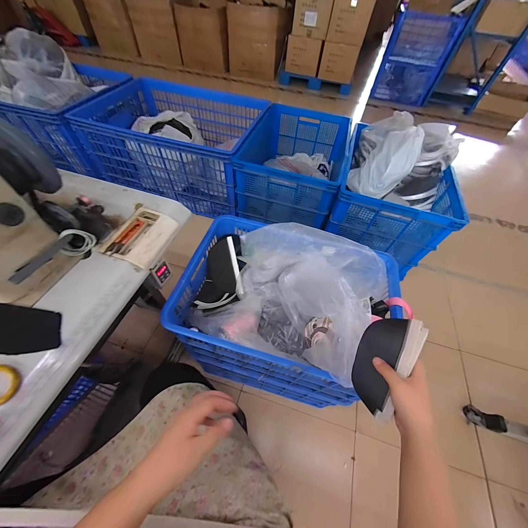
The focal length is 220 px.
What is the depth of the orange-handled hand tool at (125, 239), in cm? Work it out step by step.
Edge pixels: (142, 219), (111, 255)
Physical size parallel to the image plane ≈ 10.8 cm
Size in pixels = √((142 − 111)² + (255 − 219)²) = 48 px
Depth = focal length × physical size ÷ size in pixels = 220 × 10.8 ÷ 48 = 49.5 cm
